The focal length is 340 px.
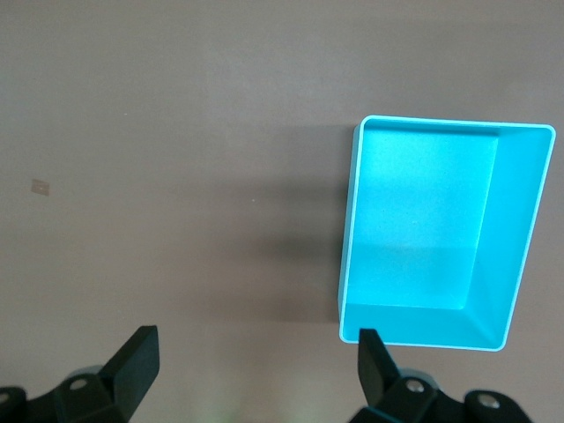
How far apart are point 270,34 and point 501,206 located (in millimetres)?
422

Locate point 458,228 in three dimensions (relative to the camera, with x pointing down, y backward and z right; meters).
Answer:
(0.026, -0.548, 0.282)

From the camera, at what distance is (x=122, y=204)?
21.98 inches

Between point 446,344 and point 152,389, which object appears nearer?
point 446,344

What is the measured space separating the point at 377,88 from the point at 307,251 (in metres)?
0.275

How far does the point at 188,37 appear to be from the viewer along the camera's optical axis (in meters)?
0.493

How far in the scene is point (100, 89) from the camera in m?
0.515

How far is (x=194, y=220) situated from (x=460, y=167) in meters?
0.430

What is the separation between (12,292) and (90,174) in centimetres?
27.4

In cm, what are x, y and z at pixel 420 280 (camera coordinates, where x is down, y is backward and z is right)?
(11.4, -57.2, 23.0)

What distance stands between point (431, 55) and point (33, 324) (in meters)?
0.811

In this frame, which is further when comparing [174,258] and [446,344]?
[174,258]

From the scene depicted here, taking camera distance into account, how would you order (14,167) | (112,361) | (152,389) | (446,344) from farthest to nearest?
(152,389)
(14,167)
(446,344)
(112,361)

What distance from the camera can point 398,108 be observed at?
0.507 meters

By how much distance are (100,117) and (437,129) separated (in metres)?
0.515

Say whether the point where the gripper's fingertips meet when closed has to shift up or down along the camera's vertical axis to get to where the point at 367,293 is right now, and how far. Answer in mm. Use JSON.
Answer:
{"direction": "down", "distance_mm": 78}

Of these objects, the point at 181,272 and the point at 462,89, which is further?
the point at 181,272

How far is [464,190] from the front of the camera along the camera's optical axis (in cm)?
53.3

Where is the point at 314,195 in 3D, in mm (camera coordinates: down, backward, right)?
(-28, -544, 48)

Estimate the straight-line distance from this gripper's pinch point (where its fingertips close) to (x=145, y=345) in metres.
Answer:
0.053

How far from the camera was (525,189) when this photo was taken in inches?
17.76

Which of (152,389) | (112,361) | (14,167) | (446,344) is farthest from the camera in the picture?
(152,389)

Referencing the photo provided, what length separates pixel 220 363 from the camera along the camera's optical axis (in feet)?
2.053

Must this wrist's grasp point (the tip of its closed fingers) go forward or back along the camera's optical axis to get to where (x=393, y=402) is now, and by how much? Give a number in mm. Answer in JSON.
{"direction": "back", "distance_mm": 65}

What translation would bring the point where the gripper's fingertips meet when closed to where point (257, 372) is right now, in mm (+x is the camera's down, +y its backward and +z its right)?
(235, -464, -38)

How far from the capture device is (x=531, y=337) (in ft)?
1.938

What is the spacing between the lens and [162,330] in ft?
2.012
